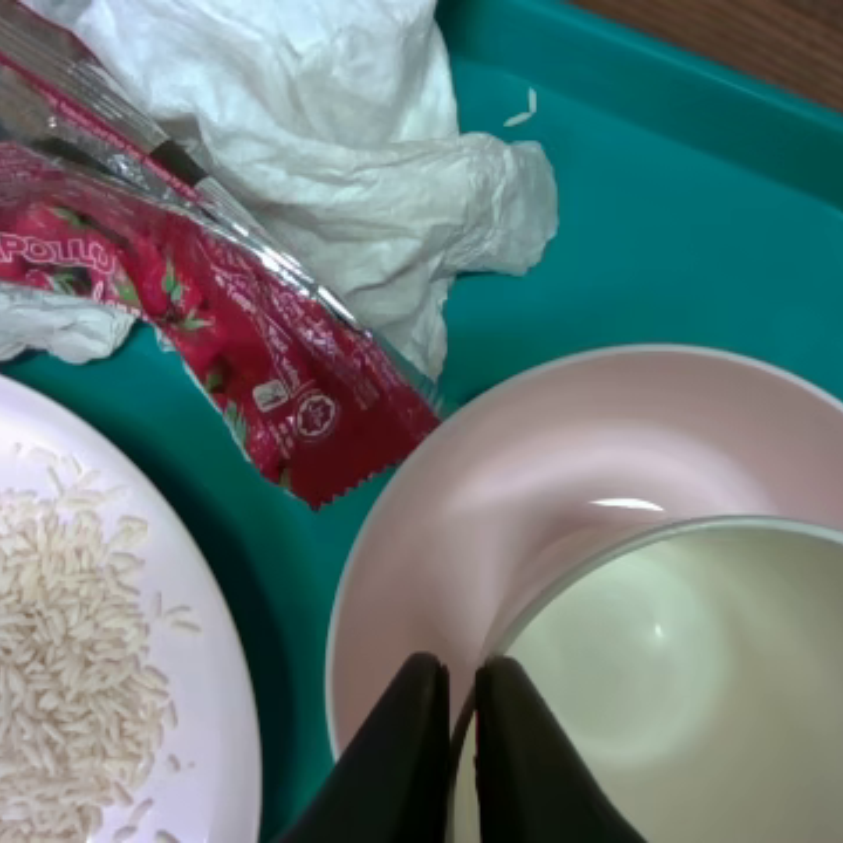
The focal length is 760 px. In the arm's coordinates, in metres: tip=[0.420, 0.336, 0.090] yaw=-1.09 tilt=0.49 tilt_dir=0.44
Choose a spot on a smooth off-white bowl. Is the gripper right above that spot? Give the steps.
Smooth off-white bowl: at (780, 689)
Spot straight below the gripper: (454, 609)
Offset right in the image ≈ 0.054 m
Offset up in the image ≈ -0.008 m
Image right, in the arm's axes = (cos(yaw), sin(yaw)) = (cos(-1.09), sin(-1.09)) = (0.462, -0.887)
Image up, in the arm's axes = (-sin(yaw), cos(yaw)) = (0.887, 0.462)
Move = offset right × image right + offset up × image up = 0.054 × (0.462, -0.887) + (-0.008) × (0.887, 0.462) = (0.018, -0.052) m
Goal = tip + move = (0.420, 0.336) + (0.018, -0.052) = (0.438, 0.284) m
Distance to move = √(0.018² + (-0.052)²) = 0.055 m
Lined up (within 0.02 m)? 0.055 ≥ 0.02, so no
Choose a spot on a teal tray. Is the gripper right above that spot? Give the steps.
Teal tray: at (776, 237)
Spot straight below the gripper: (454, 609)
Offset right in the image ≈ 0.079 m
Offset up in the image ≈ 0.086 m
Image right, in the arm's axes = (cos(yaw), sin(yaw)) = (cos(-1.09), sin(-1.09)) = (0.462, -0.887)
Image up, in the arm's axes = (-sin(yaw), cos(yaw)) = (0.887, 0.462)
Move = offset right × image right + offset up × image up = 0.079 × (0.462, -0.887) + 0.086 × (0.887, 0.462) = (0.113, -0.030) m
Goal = tip + move = (0.420, 0.336) + (0.113, -0.030) = (0.533, 0.306) m
Distance to move = √(0.113² + (-0.030)²) = 0.117 m
Lined up (within 0.02 m)? 0.117 ≥ 0.02, so no
